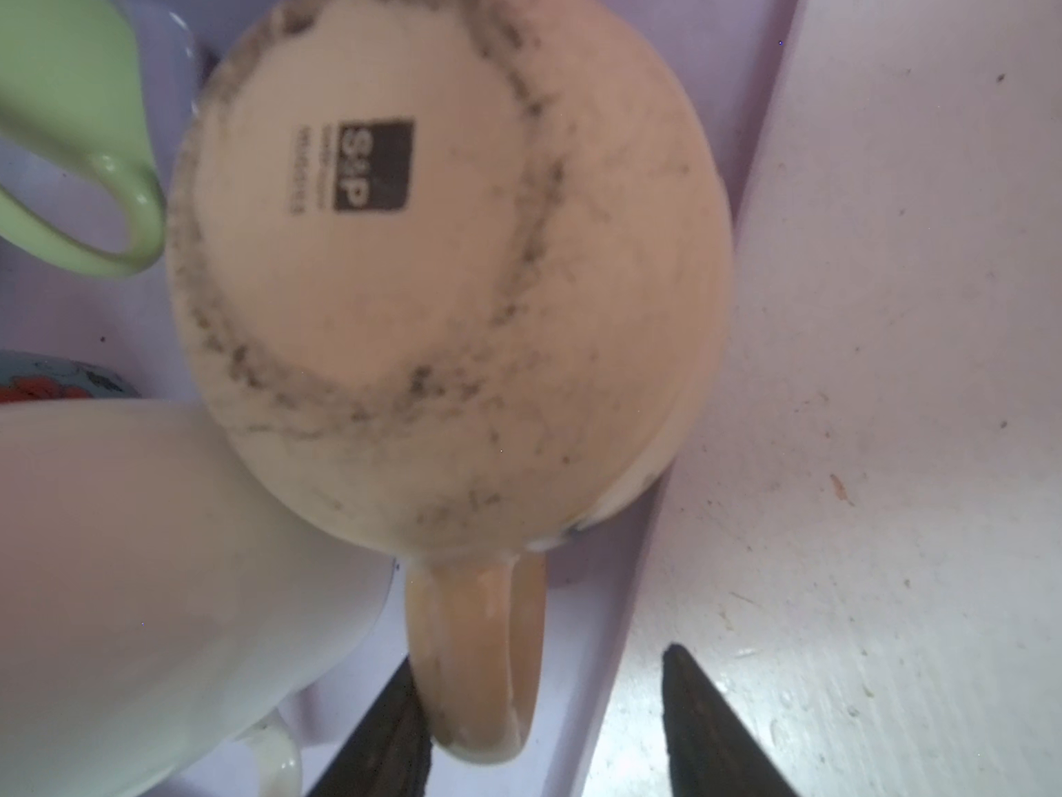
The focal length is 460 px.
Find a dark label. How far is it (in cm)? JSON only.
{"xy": [375, 146], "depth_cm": 5.6}
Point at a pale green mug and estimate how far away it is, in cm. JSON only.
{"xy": [30, 63], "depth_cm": 11.7}
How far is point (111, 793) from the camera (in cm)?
7.9
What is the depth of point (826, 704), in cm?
12.4
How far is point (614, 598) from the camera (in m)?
0.13
